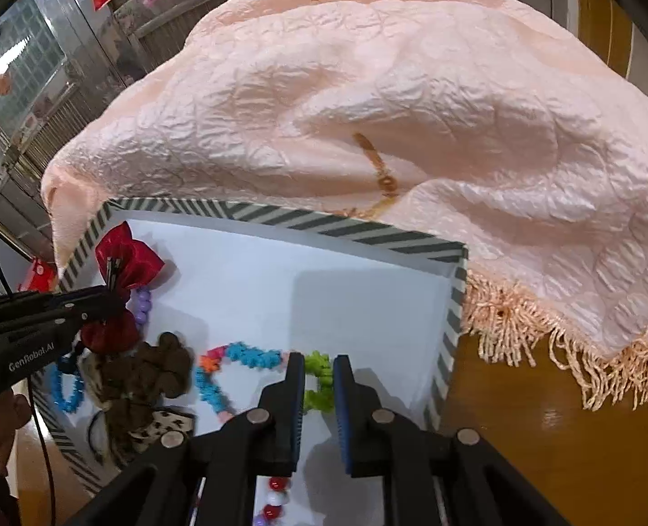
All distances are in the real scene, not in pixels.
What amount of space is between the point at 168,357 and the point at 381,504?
0.150 metres

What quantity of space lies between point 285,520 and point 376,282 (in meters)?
0.149

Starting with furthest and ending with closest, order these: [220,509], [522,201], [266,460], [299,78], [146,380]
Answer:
[299,78] > [146,380] > [522,201] > [266,460] > [220,509]

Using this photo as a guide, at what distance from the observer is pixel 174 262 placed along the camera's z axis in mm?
201

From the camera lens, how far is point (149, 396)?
13.2 centimetres

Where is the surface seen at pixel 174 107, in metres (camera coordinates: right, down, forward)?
(-0.099, -0.110, 0.148)

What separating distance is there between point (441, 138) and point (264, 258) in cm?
13.3

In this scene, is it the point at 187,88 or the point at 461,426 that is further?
the point at 187,88

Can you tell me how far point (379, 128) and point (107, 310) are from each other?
0.700 feet

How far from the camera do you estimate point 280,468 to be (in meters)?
0.061

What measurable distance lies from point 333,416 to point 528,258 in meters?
0.147

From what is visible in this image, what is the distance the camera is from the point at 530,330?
13.0cm

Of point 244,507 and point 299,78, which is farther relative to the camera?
point 299,78

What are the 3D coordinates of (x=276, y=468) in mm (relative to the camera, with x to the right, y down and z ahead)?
(-13, 57, 61)

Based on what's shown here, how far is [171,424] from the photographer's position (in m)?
0.131

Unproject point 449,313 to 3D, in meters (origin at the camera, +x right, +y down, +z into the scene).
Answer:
(0.061, 0.023, 0.123)

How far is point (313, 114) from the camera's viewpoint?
16.1 centimetres

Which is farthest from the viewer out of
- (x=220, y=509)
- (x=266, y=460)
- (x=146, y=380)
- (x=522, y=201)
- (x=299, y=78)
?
(x=299, y=78)

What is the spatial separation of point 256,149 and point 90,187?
0.793ft

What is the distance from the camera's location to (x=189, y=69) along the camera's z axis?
178 millimetres

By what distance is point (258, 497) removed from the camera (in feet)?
0.357

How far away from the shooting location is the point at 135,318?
174mm

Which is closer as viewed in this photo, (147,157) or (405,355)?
(405,355)
